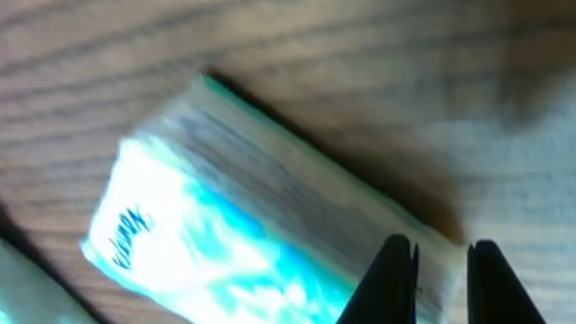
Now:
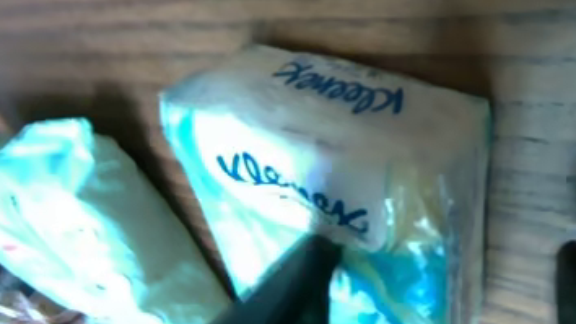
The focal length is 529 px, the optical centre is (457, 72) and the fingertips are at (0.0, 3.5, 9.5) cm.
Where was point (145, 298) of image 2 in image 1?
out of view
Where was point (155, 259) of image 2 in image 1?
[29, 317]
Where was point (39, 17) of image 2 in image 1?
out of view
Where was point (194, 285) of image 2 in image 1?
out of view
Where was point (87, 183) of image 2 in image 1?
out of view
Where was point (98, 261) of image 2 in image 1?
out of view
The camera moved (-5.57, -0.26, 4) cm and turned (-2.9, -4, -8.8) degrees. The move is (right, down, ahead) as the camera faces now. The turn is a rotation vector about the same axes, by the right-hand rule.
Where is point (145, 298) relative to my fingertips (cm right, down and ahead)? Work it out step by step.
Same point in image 1: out of view, so can't triangulate
Depth by eye ≈ 15.1 cm
Right of the camera = (x - centre x) · depth / focal length = (145 - 457) · 15.1 / 529 = -8.9 cm
Down from the camera = (y - centre y) · depth / focal length = (298 - 72) · 15.1 / 529 = 6.5 cm
Offset = (right, down, depth) - fingertips = (-8.9, 6.5, 15.1) - (0.0, 3.5, 9.5) = (-8.9, 3.0, 5.6) cm
Between the fingers? no
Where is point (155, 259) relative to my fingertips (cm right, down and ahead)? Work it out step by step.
Same point in image 1: (29, 317)
Lens distortion: small
Without the rotation = (29, 317) rotated by (2.9, 4, 8.8) degrees = (66, 213)
Parallax in x = 66 - 155 = -89 px
Pixels from centre = 66 - 457 = -391 px
Depth = (focal length · move right - pixels from centre · move ahead) / parallax = (529 · (-5.57) - (-391) · 4) / (-89) = (-2946.53 - (-1564)) / (-89) = -1382.53 / (-89) = 15.5 cm
Right of the camera = (x - centre x) · depth / focal length = (155 - 457) · 15.5 / 529 = -8.8 cm
Down from the camera = (y - centre y) · depth / focal length = (259 - 72) · 15.5 / 529 = 5.5 cm
Offset = (right, down, depth) - fingertips = (-8.8, 5.5, 15.5) - (0.0, 3.5, 9.5) = (-8.8, 2.0, 6.0) cm
Between the fingers? no
